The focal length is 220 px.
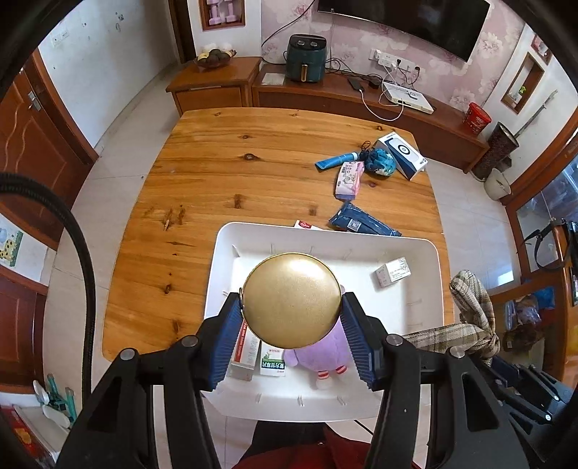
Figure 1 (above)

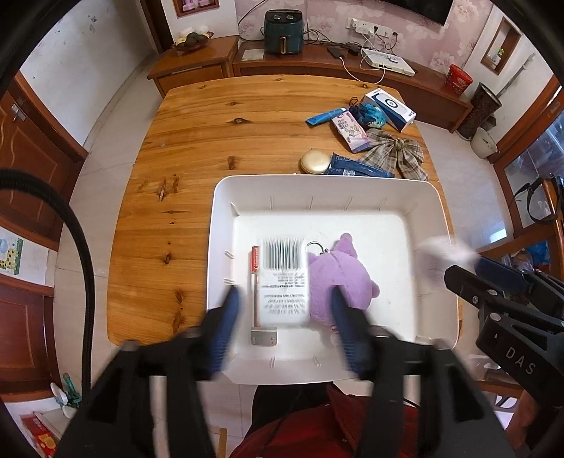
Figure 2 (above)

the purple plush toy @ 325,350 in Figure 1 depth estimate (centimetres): 23.6
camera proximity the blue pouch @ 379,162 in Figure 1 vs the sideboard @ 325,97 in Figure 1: blue pouch
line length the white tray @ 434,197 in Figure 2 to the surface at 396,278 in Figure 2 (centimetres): 13.0
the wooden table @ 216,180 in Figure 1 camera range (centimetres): 39.4
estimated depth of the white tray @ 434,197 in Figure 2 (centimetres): 24.5
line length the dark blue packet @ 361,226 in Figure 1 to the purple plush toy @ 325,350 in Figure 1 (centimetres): 19.8
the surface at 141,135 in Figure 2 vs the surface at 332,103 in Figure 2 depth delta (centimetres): 81.5
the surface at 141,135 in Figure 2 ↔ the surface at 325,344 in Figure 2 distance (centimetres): 168.0
